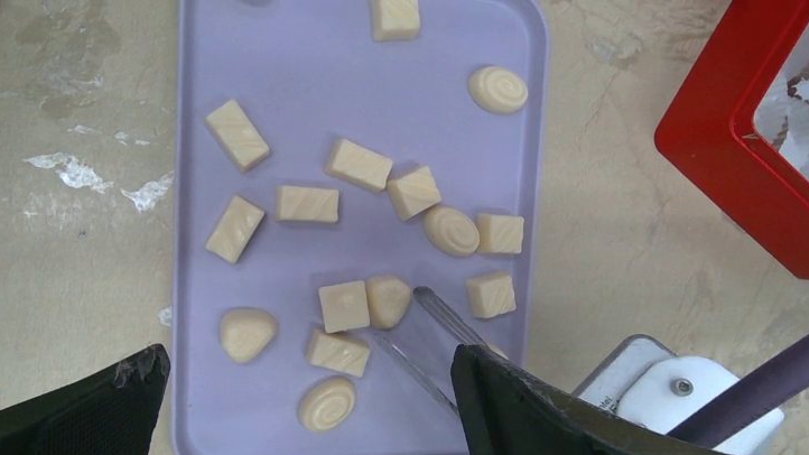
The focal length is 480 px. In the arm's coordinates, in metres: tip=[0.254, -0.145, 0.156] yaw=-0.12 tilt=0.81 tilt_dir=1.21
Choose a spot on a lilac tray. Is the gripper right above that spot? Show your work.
Lilac tray: pixel (284, 55)
Where the gripper would land: (272, 304)
Offset right in the picture: about 0.005 m
Offset up in the picture: about 0.142 m
Picture right, in the arm's axes = (cos(yaw), sin(yaw)) = (cos(-0.12), sin(-0.12)) = (0.993, -0.120)
Picture up, in the arm's axes = (-sin(yaw), cos(yaw)) = (0.120, 0.993)
Move = offset right * picture right + offset up * picture up = 0.005 * (0.993, -0.120) + 0.142 * (0.120, 0.993) = (0.022, 0.140) m
Goal = tip + move = (0.254, -0.145) + (0.022, 0.140) = (0.276, -0.005) m
Length of the move = sqrt(0.022^2 + 0.140^2) = 0.142 m
Lined up (within 0.02 m)? 0.142 >= 0.02, so no
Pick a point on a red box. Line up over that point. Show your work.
Red box: pixel (709, 140)
Where the gripper would land: (272, 304)
Offset right in the picture: about 0.272 m
Offset up in the picture: about 0.104 m
Picture right, in the arm's axes = (cos(yaw), sin(yaw)) = (cos(-0.12), sin(-0.12)) = (0.993, -0.120)
Picture up, in the arm's axes = (-sin(yaw), cos(yaw)) = (0.120, 0.993)
Move = offset right * picture right + offset up * picture up = 0.272 * (0.993, -0.120) + 0.104 * (0.120, 0.993) = (0.283, 0.071) m
Goal = tip + move = (0.254, -0.145) + (0.283, 0.071) = (0.537, -0.074) m
Length of the move = sqrt(0.283^2 + 0.071^2) = 0.292 m
Lined up already (within 0.02 m)? 0.292 >= 0.02, so no
